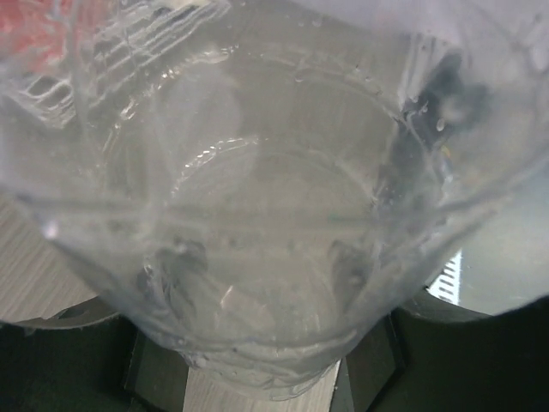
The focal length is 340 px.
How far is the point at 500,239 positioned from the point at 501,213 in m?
0.048

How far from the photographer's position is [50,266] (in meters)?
0.347

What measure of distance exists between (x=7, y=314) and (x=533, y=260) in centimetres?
64.1

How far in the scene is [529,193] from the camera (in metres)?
0.527

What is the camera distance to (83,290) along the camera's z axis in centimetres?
34.2

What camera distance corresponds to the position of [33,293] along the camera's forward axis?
333 millimetres

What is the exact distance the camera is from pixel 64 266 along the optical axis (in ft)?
1.144

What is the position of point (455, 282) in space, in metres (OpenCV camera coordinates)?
(0.232, 0.096, 0.429)

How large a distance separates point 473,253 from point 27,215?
55.6cm

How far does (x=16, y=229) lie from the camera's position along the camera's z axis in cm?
35.8

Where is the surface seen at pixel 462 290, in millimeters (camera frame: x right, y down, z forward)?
(239, 105, 426)

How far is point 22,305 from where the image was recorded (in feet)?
1.068

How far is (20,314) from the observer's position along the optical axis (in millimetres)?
323

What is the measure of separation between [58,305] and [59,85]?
0.354 metres

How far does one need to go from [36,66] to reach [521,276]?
2.528ft

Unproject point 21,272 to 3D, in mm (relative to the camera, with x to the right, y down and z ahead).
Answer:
(-259, 66, 339)

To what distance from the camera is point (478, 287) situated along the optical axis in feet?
1.416

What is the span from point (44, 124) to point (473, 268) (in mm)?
649
